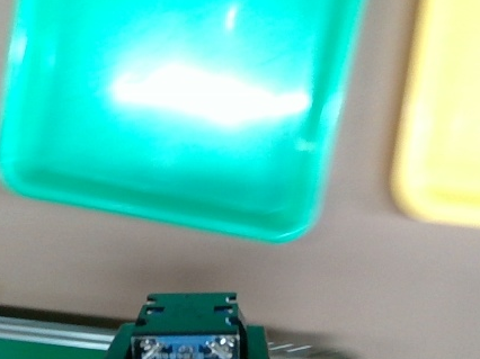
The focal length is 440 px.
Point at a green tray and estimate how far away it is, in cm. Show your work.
Location: (179, 55)
Endpoints: (13, 33), (345, 84)
Size in pixels = sqrt((345 - 13)^2 + (84 - 33)^2) = 336 px
Real size: about 25.3 cm
Depth = focal length * real size / size in pixels = 440 * 25.3 / 336 = 33.1 cm
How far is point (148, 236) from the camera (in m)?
0.369
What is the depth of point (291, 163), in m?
0.364
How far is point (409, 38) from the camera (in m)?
0.356
